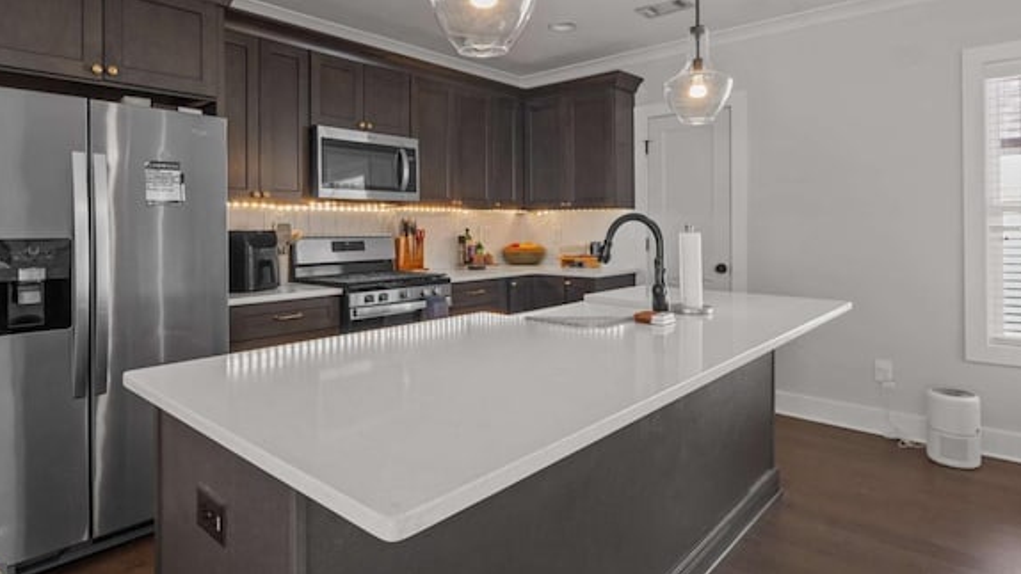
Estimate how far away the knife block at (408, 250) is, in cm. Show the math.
Endpoints: (410, 235), (410, 271)
True size ≈ 26.2 cm
Apparent size = 271 - 235 = 36 px
Focal length ≈ 620 px
Distance = focal length * true size / apparent size = 620 * 26.2 / 36 = 451.2 cm
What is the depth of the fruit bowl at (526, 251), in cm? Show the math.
Endpoints: (501, 253), (546, 253)
True size ≈ 37.7 cm
Apparent size = 546 - 501 = 45 px
Distance = focal length * true size / apparent size = 620 * 37.7 / 45 = 519.4 cm
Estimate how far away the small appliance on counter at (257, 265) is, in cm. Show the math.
Endpoints: (254, 230), (254, 292)
True size ≈ 32.9 cm
Apparent size = 292 - 230 = 62 px
Distance = focal length * true size / apparent size = 620 * 32.9 / 62 = 329.0 cm
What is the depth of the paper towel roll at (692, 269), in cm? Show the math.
Endpoints: (690, 227), (693, 309)
True size ≈ 30.9 cm
Apparent size = sqrt((693 - 690)^2 + (309 - 227)^2) = 82 px
Distance = focal length * true size / apparent size = 620 * 30.9 / 82 = 233.6 cm
